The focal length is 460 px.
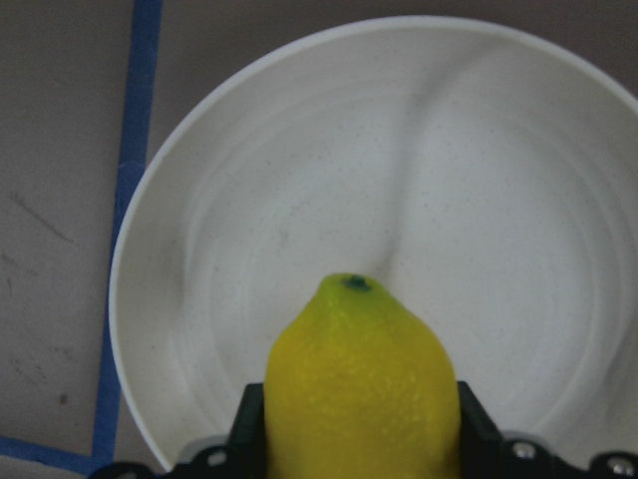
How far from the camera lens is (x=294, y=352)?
0.132m

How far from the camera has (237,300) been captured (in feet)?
0.577

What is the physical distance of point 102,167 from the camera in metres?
0.172

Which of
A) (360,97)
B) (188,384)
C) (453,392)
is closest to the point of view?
(453,392)

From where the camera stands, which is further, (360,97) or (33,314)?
(33,314)

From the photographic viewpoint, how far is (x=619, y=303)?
0.166 meters

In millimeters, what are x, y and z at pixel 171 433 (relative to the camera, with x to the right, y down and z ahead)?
(-55, 71, 171)

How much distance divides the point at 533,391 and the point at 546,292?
1.58 inches

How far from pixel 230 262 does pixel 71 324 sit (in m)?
0.074

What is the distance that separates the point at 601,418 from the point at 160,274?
17.1 centimetres

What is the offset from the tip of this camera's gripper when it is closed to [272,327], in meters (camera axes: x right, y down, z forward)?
(-0.030, -0.024, 0.018)

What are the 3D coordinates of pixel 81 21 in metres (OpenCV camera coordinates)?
(-0.084, -0.076, 0.161)

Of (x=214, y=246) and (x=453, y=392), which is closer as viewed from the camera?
(x=453, y=392)

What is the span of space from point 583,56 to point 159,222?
0.152 metres

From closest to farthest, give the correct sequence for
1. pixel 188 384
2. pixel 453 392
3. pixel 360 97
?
pixel 453 392 < pixel 360 97 < pixel 188 384

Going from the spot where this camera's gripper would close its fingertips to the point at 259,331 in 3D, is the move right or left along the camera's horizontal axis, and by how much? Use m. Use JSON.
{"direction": "left", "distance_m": 0.035}

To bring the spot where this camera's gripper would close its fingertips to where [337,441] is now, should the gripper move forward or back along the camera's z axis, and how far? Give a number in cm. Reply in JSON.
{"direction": "back", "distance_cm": 4.3}

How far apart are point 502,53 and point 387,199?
58 millimetres

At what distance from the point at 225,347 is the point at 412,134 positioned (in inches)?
4.16

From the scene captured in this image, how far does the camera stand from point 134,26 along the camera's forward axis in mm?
160

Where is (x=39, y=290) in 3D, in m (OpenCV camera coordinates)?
(-0.113, 0.021, 0.186)

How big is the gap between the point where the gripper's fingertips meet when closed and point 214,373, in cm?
5.7

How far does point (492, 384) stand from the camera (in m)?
0.179

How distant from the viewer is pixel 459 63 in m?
0.142

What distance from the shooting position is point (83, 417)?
0.198 meters

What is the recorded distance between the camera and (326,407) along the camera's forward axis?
0.392 feet
